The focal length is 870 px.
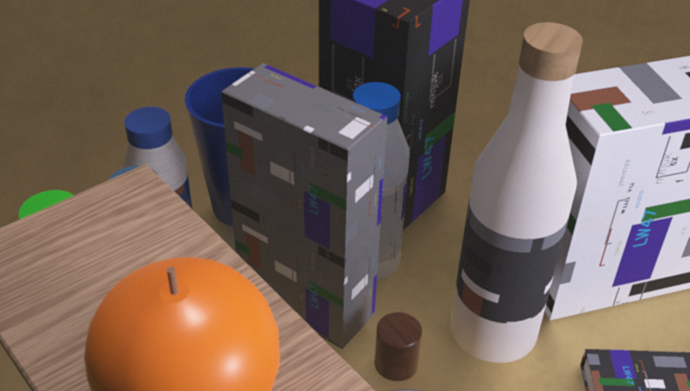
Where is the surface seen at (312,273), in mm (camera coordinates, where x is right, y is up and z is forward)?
(-21, -50, 557)

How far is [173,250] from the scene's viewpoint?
369 mm

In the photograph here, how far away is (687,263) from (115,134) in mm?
474

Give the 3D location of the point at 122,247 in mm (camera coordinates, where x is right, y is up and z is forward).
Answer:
(-95, -22, 370)

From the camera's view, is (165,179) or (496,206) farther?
(165,179)

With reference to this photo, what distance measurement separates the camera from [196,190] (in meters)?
0.705

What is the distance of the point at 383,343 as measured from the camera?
54.8 centimetres

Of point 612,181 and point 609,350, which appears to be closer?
point 612,181

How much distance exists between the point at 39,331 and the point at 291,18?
2.053ft

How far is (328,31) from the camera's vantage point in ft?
1.935

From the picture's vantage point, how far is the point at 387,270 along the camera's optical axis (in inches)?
24.94

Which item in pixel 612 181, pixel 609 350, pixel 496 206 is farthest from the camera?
pixel 609 350

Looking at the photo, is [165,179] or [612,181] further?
[165,179]

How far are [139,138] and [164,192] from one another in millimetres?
183

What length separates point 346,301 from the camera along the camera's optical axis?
55.7 centimetres

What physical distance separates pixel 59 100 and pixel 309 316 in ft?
1.168

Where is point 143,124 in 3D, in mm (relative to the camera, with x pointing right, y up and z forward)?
(-132, 46, 572)

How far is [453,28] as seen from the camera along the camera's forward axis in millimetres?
592

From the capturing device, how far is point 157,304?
26.9 cm

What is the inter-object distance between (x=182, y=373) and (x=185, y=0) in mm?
734

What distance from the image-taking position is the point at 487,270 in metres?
0.530

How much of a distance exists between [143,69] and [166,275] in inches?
23.21

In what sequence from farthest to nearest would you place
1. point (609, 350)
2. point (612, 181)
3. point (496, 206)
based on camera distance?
1. point (609, 350)
2. point (612, 181)
3. point (496, 206)
